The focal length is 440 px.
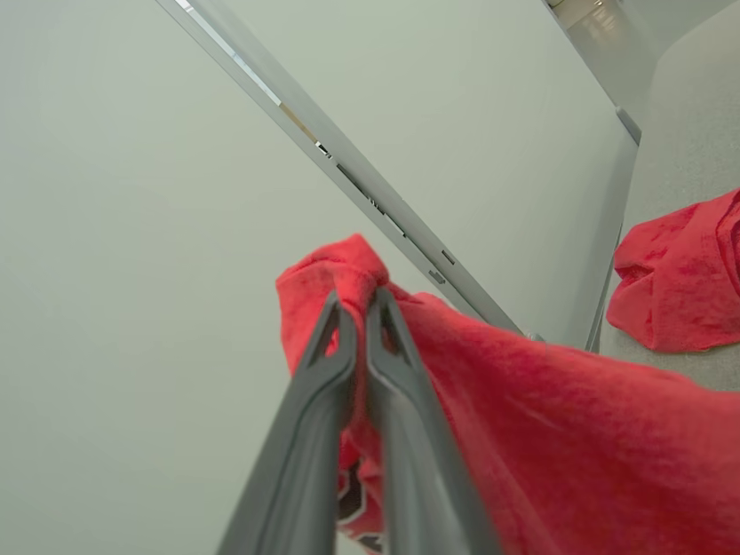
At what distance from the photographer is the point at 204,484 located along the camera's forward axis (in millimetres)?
476

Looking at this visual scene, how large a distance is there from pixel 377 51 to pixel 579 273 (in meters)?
0.675

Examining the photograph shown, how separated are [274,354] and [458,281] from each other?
394 mm

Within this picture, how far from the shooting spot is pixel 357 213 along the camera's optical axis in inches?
27.63

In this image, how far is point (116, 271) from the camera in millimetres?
465

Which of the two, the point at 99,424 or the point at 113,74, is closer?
the point at 99,424

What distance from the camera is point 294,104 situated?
67.5 cm

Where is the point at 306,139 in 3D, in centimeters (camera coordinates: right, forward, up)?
(-10.1, 68.3, 22.2)

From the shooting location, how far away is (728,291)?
1.388 feet

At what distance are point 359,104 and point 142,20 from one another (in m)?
0.358

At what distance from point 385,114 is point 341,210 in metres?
0.237

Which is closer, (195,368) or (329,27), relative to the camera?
(195,368)

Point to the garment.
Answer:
(623,469)

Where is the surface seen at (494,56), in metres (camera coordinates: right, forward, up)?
(0.303, 1.050, 0.539)

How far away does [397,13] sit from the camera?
0.882 meters

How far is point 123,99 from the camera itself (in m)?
0.511

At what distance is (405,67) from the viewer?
85.7cm
